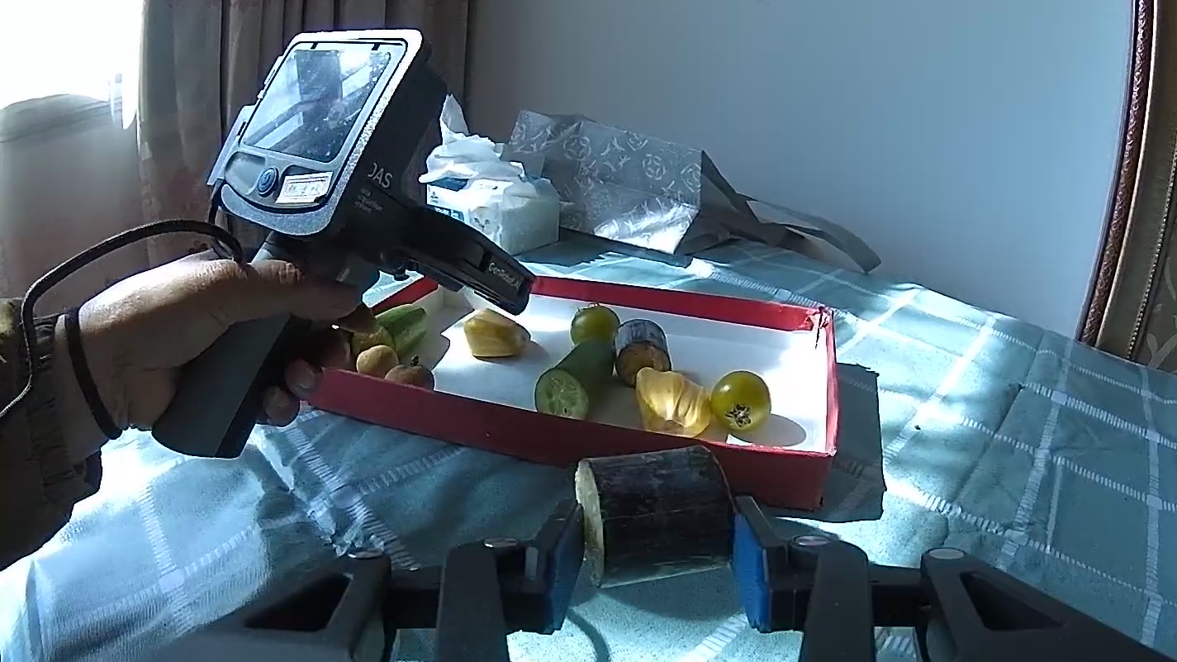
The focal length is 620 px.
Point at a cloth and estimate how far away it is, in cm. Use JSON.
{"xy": [1089, 472], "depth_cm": 32.9}
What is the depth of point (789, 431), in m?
0.352
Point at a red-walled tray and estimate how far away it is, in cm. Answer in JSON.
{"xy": [777, 476], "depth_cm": 28.8}
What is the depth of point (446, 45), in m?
1.172
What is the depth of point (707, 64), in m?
0.896
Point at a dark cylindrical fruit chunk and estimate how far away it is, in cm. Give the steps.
Location: (658, 513)
Edges: (647, 452), (666, 577)
Apparent size = sqrt((666 - 647)^2 + (577 - 452)^2) = 126 px
Physical size ≈ 2.8 cm
Depth = focal length * physical size / apparent size = 620 * 2.8 / 126 = 13.8 cm
